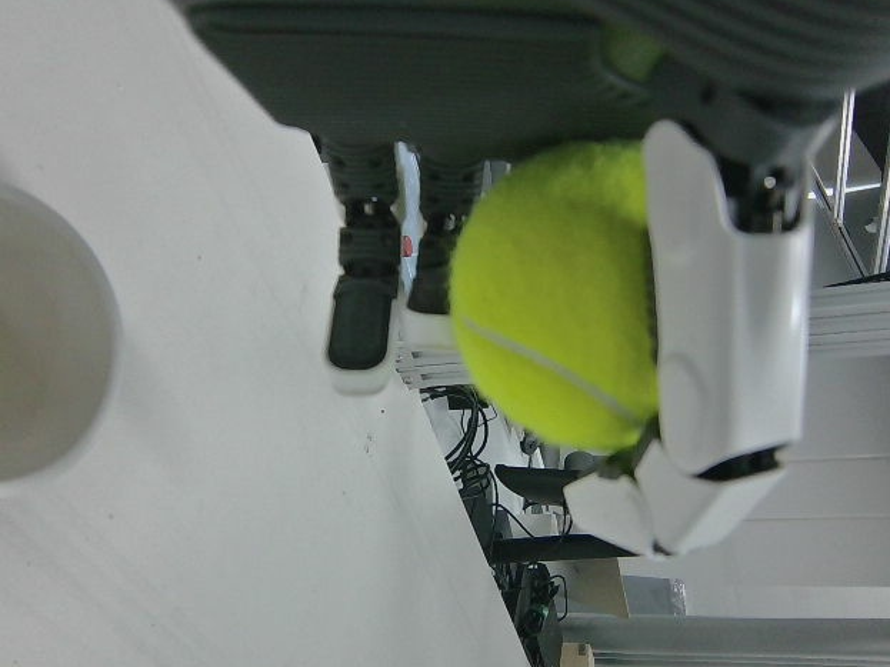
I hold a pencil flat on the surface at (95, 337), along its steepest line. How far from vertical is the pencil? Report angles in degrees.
1
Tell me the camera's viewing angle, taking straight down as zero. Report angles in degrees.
71
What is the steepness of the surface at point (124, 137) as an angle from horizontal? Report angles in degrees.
0
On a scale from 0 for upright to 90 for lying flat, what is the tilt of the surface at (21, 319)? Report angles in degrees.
2
